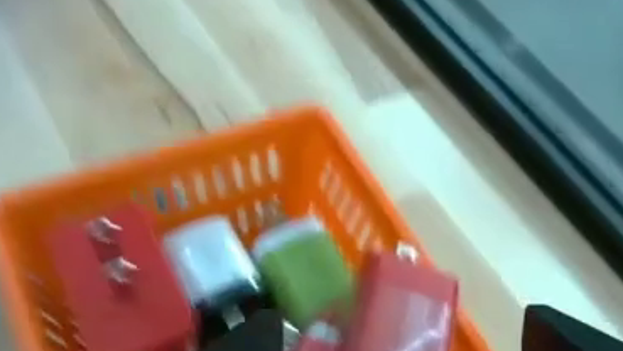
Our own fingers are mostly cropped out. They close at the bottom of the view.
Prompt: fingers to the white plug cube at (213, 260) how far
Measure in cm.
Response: approx 9.0cm

